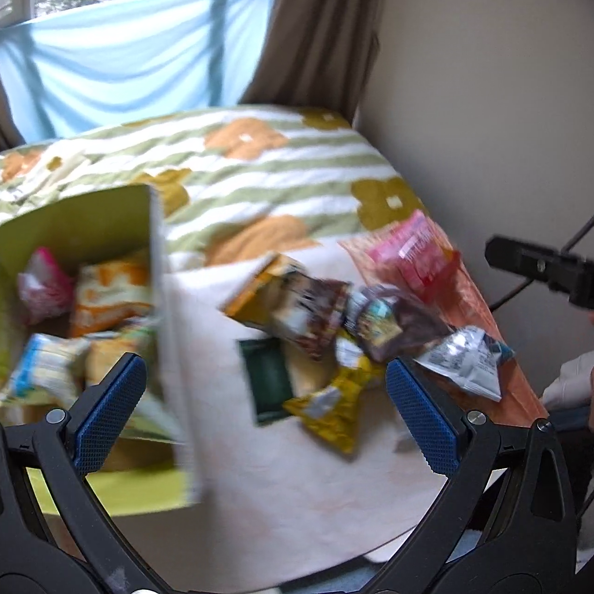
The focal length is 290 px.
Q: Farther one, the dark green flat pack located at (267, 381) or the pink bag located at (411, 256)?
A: pink bag
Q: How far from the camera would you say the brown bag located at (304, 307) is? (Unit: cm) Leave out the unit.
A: 27.8
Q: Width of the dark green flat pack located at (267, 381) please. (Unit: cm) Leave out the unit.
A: 4.5
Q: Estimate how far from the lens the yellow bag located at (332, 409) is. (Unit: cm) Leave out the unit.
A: 24.6
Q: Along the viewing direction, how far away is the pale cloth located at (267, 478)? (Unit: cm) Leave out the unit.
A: 22.4
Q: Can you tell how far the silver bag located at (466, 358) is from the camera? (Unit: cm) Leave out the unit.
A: 23.5
